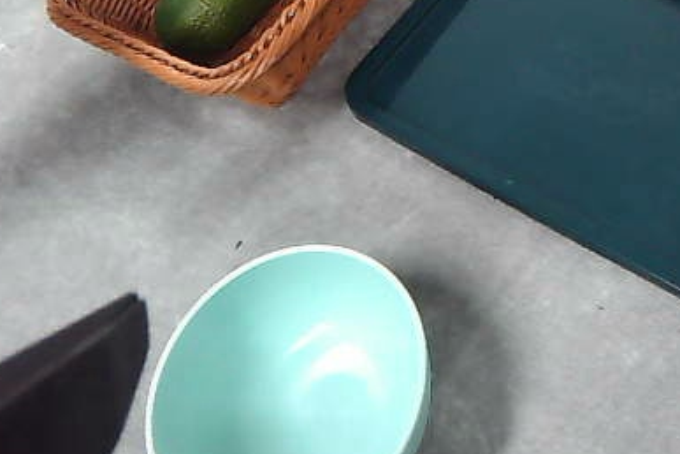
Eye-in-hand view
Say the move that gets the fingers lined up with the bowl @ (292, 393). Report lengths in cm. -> 6.8 centimetres left, 17.8 centimetres down
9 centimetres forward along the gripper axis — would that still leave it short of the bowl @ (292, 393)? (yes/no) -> Yes
